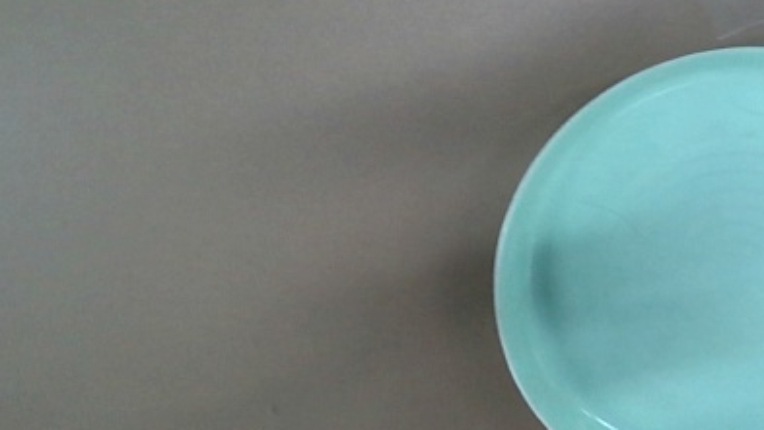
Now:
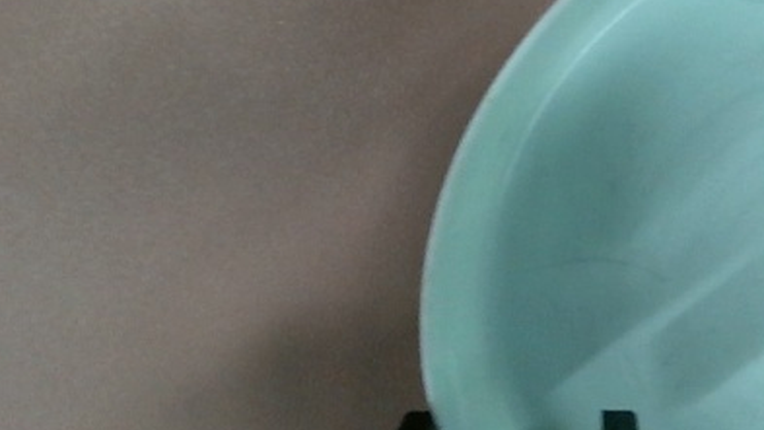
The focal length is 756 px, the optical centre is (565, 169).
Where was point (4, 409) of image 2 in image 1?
[311, 171]
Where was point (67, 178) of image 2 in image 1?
[398, 69]
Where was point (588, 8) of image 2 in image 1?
[683, 87]
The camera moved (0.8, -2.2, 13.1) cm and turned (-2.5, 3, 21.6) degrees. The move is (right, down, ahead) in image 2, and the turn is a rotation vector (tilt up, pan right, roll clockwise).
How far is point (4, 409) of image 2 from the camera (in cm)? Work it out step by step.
In image 1: (311, 171)
Lens distortion: small
Without the rotation = (311, 171) rotated by (2.5, -3, -21.6) degrees = (280, 241)
Parallax in x = 280 - 4 = 276 px
Pixels from centre = 280 - 565 = -285 px
Depth = (focal length * move right - pixels from centre * move ahead) / parallax = (756 * 0.8 - (-285) * 13.1) / 276 = (604.8 - (-3733.5)) / 276 = 4338.3 / 276 = 15.7 cm
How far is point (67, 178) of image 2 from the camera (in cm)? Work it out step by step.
In image 1: (398, 69)
Lens distortion: small
Without the rotation = (398, 69) rotated by (2.5, -3, -21.6) degrees = (324, 112)
Parallax in x = 324 - 67 = 257 px
Pixels from centre = 324 - 565 = -241 px
Depth = (focal length * move right - pixels from centre * move ahead) / parallax = (756 * 0.8 - (-241) * 13.1) / 257 = (604.8 - (-3157.1)) / 257 = 3761.9 / 257 = 14.6 cm
